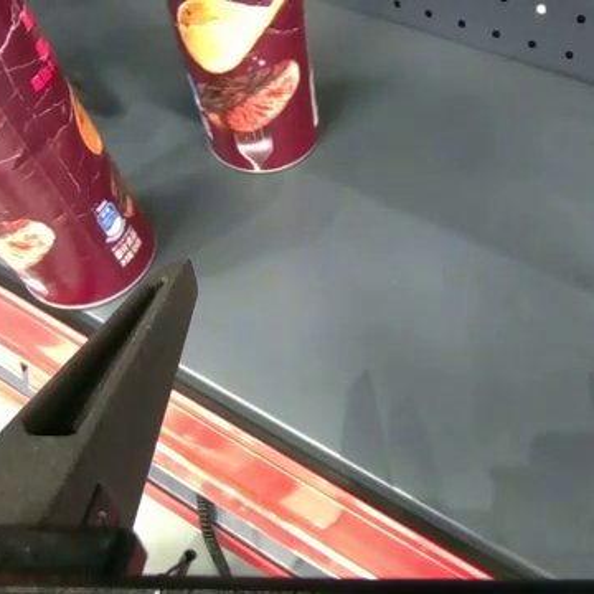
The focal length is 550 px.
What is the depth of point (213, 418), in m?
0.226
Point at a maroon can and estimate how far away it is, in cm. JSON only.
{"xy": [241, 35], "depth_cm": 23.6}
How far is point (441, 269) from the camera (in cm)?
26.3
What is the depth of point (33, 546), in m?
0.062
